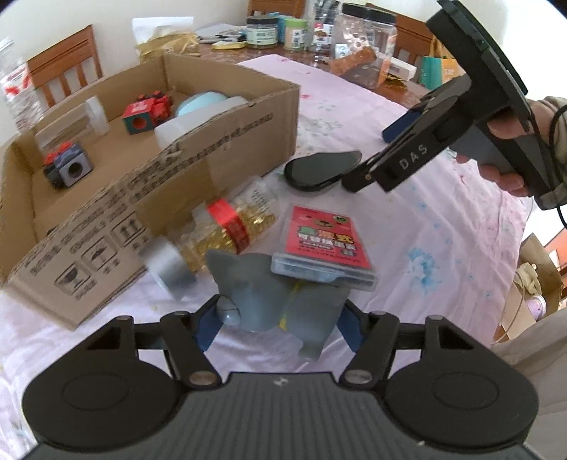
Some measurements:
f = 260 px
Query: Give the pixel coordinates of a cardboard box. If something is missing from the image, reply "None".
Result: 220,141
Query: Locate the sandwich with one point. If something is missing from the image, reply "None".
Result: None
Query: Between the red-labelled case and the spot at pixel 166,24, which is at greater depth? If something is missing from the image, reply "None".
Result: the spot at pixel 166,24
